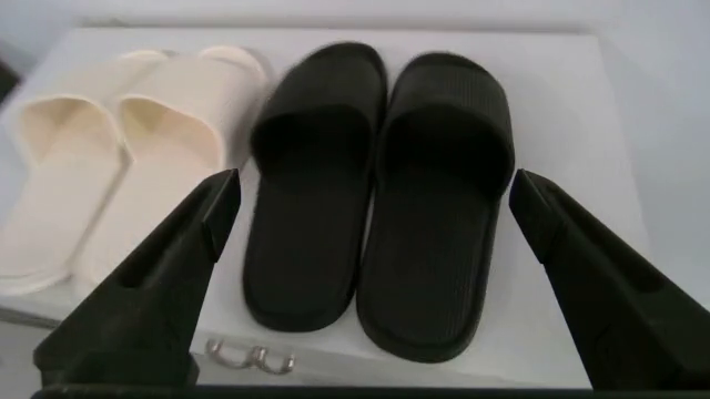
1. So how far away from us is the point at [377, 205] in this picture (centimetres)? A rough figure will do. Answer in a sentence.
Looking through the camera, the point at [377, 205] is about 27 cm away.
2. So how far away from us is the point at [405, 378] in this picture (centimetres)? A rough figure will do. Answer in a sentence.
Looking through the camera, the point at [405, 378] is about 24 cm away.
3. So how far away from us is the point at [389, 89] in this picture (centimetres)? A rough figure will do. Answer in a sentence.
Looking through the camera, the point at [389, 89] is about 35 cm away.
